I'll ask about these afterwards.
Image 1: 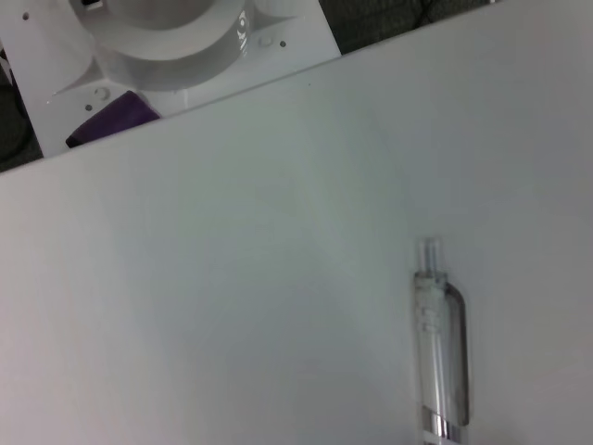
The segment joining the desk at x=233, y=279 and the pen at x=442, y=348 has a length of 7 cm.
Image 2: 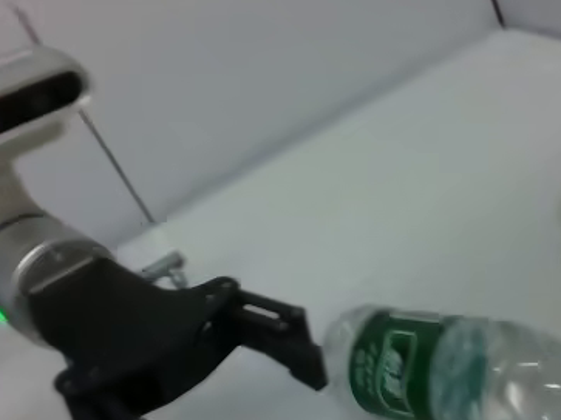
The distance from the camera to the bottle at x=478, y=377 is 43 cm.
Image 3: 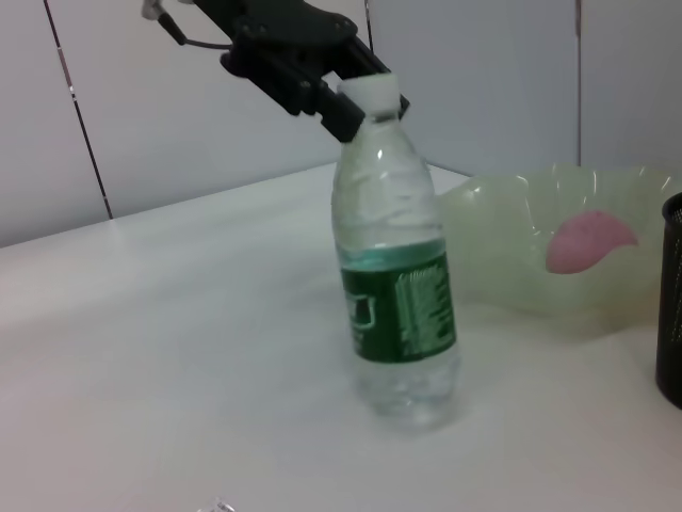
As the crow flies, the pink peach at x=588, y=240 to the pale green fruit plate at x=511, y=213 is 12 cm.
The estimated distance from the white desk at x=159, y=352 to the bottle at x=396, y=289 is 24 cm.
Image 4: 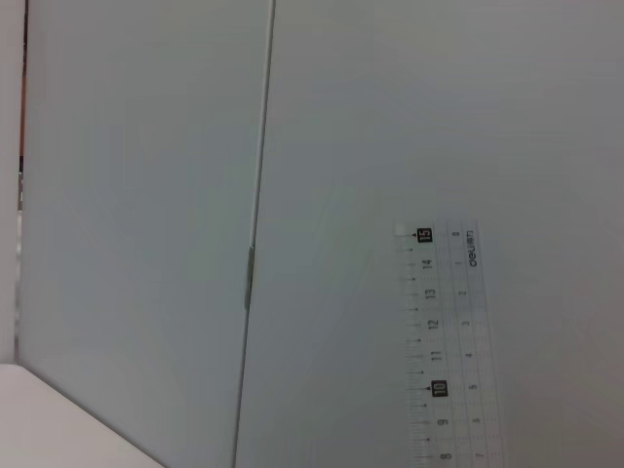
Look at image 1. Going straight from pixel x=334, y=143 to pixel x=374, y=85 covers 3 cm.
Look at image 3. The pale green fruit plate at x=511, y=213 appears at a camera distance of 58 cm.
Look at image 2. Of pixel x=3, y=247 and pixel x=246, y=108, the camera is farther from pixel x=246, y=108.
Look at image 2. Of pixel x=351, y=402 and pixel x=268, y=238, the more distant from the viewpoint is pixel x=268, y=238.
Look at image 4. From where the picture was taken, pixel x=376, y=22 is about 36 cm away.
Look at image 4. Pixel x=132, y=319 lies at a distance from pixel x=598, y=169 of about 42 cm.
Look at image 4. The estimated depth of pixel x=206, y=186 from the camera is 47 cm.
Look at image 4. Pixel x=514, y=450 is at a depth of 31 cm.
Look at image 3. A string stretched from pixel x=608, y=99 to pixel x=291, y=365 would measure 36 cm.
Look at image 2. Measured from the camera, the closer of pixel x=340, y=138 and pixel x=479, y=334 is pixel x=479, y=334.
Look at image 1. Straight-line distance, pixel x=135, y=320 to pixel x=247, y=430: 5 cm.
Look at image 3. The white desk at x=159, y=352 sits 49 cm from the camera.
